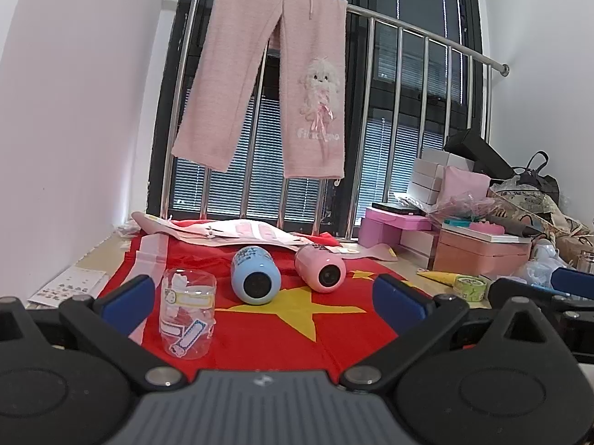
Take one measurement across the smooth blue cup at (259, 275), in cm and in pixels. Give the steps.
True size: about 8.4 cm
Opposite edges: (230, 275), (281, 275)
Apparent size = 281 - 230 = 51 px
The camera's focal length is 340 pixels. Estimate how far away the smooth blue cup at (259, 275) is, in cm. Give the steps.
Depth = focal length * true size / apparent size = 340 * 8.4 / 51 = 56.0 cm
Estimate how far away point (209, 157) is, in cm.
101.0
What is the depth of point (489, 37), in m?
1.373
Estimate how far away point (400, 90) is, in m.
1.271
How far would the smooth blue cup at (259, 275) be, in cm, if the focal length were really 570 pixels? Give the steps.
Depth = focal length * true size / apparent size = 570 * 8.4 / 51 = 93.9 cm
